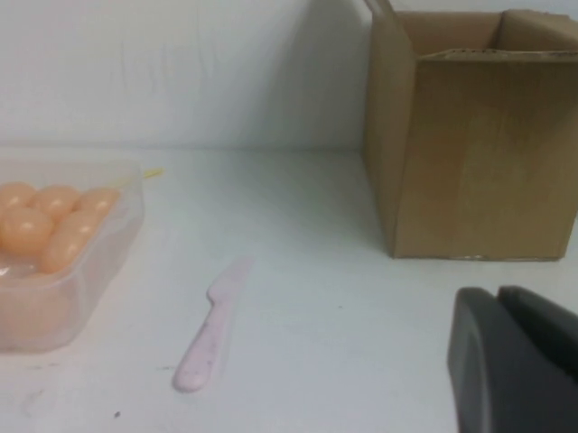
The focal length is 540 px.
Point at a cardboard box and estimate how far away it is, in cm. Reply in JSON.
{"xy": [470, 151], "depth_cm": 45.5}
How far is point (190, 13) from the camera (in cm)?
67.8
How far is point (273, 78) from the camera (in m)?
0.720
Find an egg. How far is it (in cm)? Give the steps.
Position in the image: (27, 227)
Edge pixels: (27, 207), (27, 255)
Size in pixels = 255 - 207 = 48 px
Real size ≈ 4.3 cm
Distance = focal length * real size / size in pixels = 540 * 4.3 / 48 = 48.4 cm
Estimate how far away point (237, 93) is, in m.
0.730
